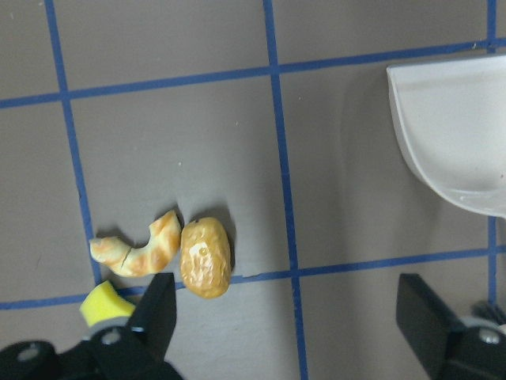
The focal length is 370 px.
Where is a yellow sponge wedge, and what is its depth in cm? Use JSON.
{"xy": [103, 305], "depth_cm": 41.2}
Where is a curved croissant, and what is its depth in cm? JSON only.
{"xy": [129, 261], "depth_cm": 40.4}
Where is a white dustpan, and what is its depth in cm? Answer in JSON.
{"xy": [448, 103], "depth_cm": 41.5}
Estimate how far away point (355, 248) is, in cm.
43.4
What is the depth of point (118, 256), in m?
0.402
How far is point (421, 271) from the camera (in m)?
0.441
